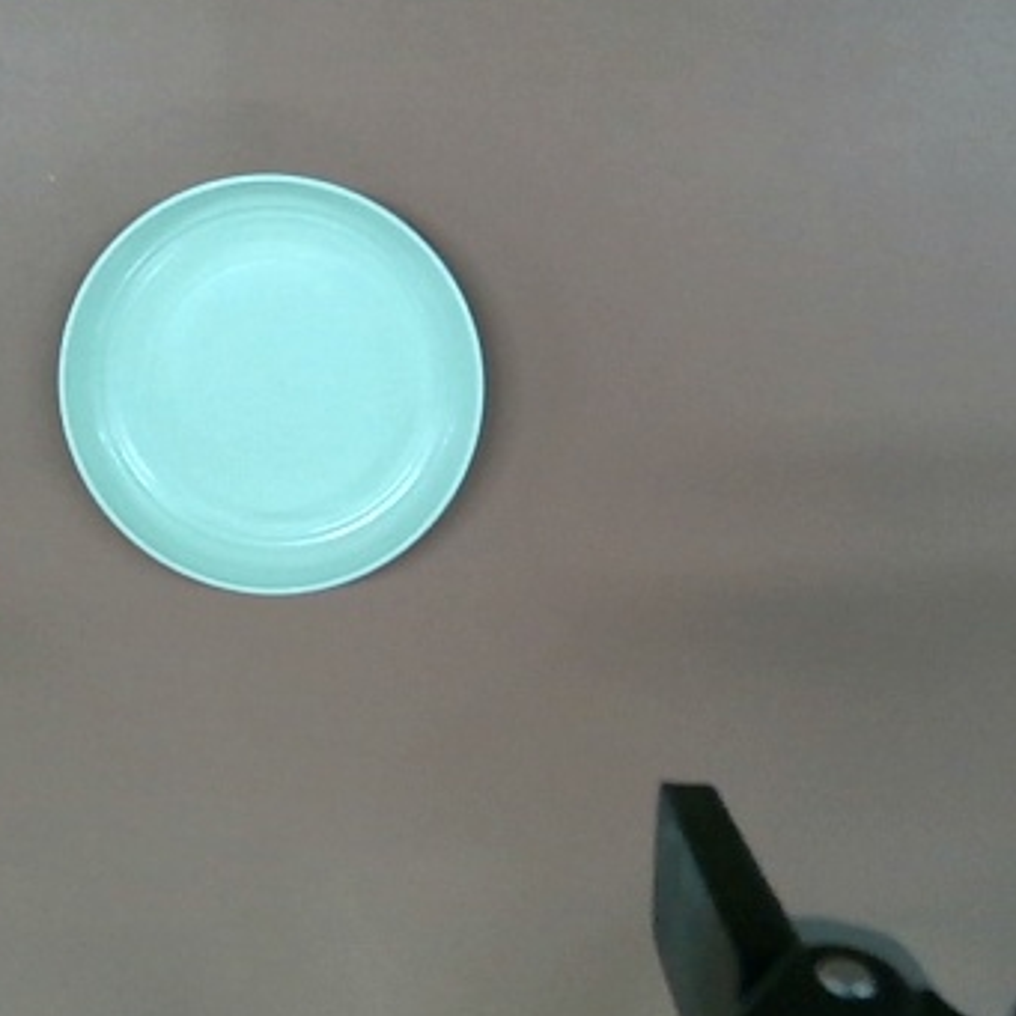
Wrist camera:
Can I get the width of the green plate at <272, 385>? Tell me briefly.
About 19.9 centimeters, judging by the image.
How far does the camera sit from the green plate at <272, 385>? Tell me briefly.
55.6 centimeters or so.
